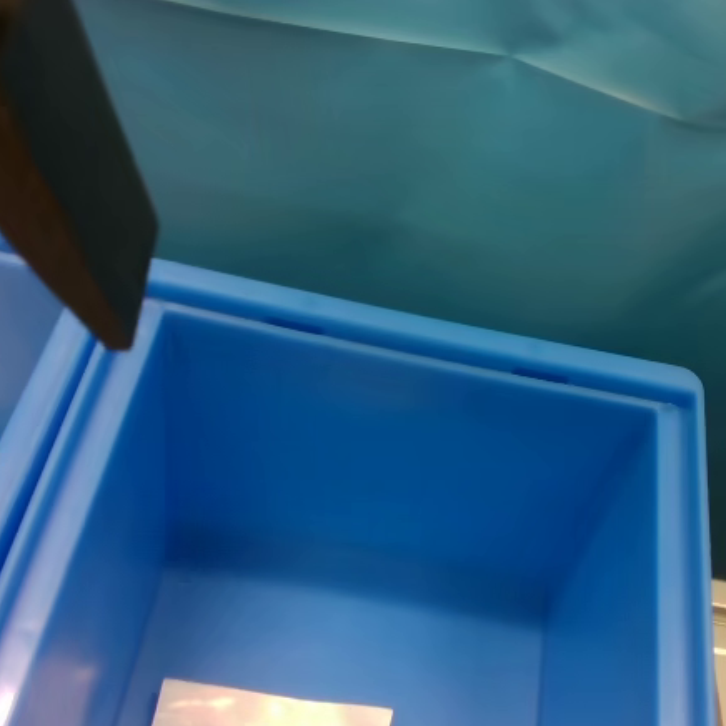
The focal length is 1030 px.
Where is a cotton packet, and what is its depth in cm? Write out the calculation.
Location: (265, 715)
Endpoints: (155, 712), (392, 712)
Size in the image = 392 - 155 = 237 px
Actual size ~ 7.4 cm
Distance from the camera = focal length * actual size / size in the image = 1030 * 7.4 / 237 = 32.2 cm
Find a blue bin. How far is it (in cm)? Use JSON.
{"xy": [625, 497], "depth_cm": 28.8}
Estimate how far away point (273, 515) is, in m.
0.343
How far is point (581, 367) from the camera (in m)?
0.266
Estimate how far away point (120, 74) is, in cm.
39.9
